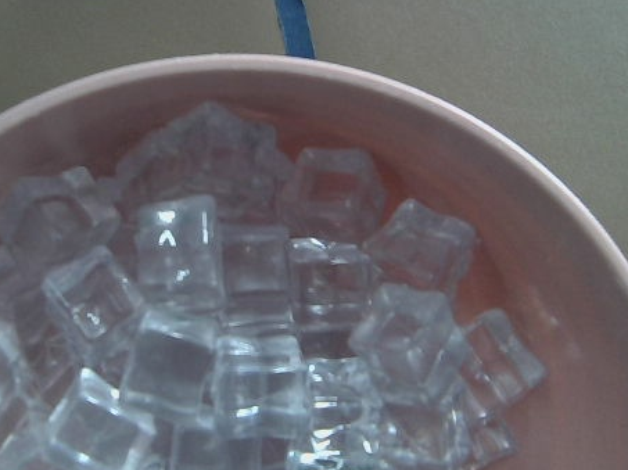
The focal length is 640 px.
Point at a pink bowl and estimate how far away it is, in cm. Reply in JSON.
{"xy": [598, 431], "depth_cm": 16.5}
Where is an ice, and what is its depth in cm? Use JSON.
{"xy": [330, 201], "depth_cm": 18.4}
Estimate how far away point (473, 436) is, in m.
0.187
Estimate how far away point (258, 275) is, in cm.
18.0
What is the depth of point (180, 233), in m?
0.168
